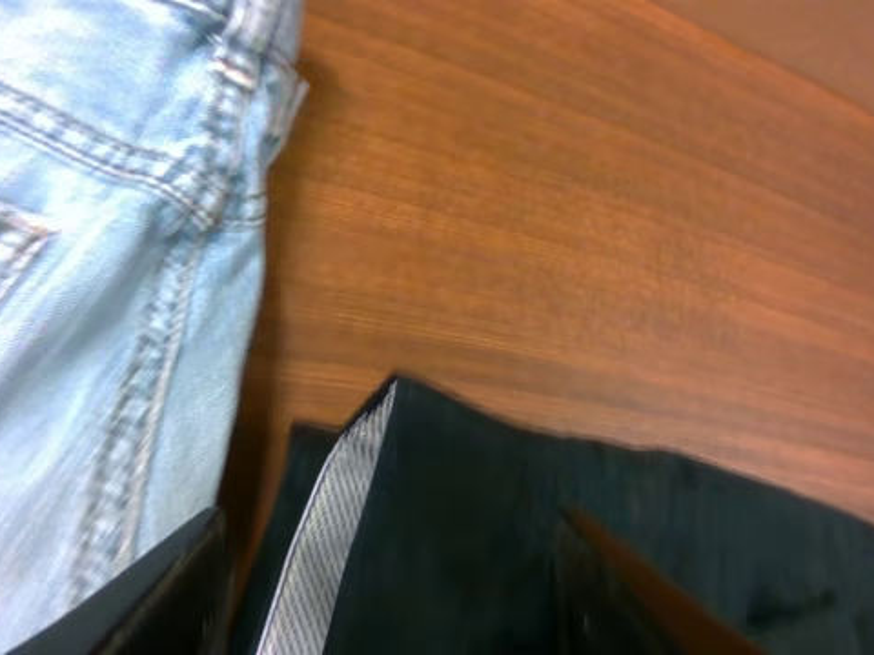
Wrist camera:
Q1. What is the lateral distance, with direction, from the gripper tips to the black fabric at (820,584)? Reply in plain English.
A1. Seen from the wrist camera, the black fabric at (820,584) is offset from the fingertips by 6.1 in to the right.

Q2. How far must you still advance to be level with the black fabric at (820,584)? Reply in plain English.
A2. The approach depth from the fingertips to the black fabric at (820,584) is about 3.1 in.

